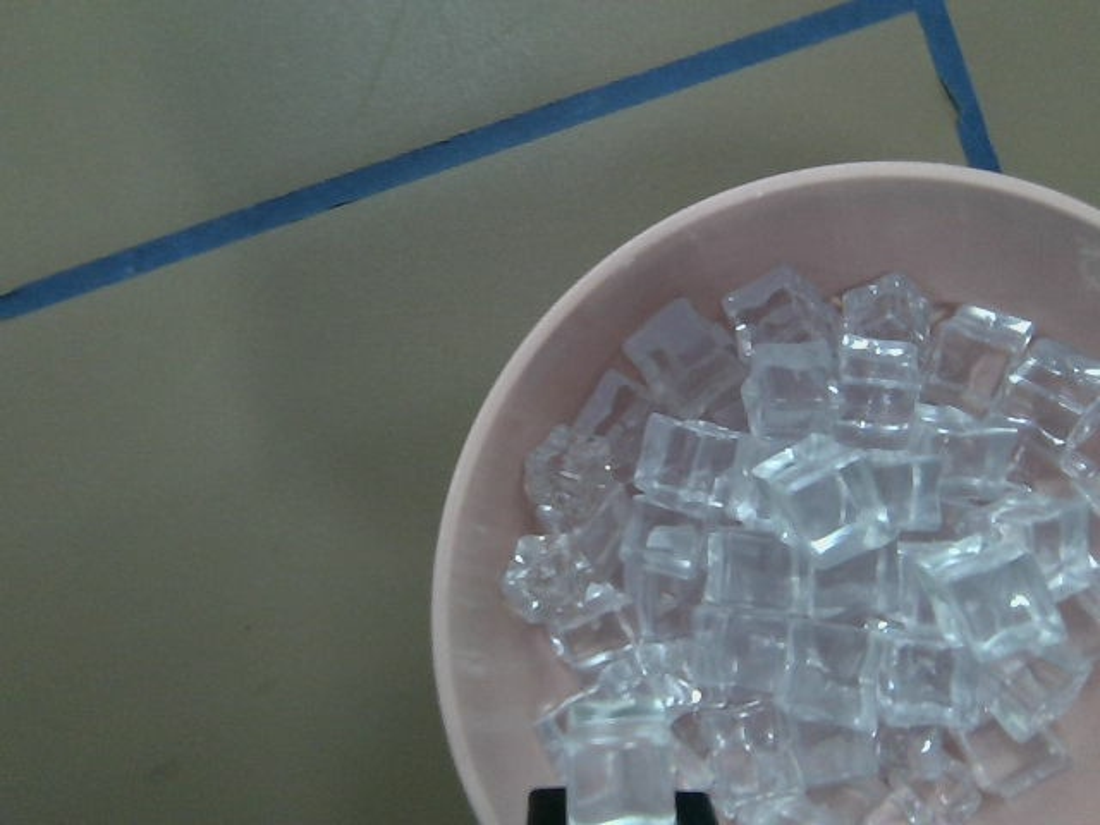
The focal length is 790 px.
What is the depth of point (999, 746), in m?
0.219
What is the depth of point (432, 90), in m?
0.275
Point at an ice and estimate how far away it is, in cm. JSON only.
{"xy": [975, 344], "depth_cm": 21.6}
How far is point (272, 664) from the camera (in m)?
0.276
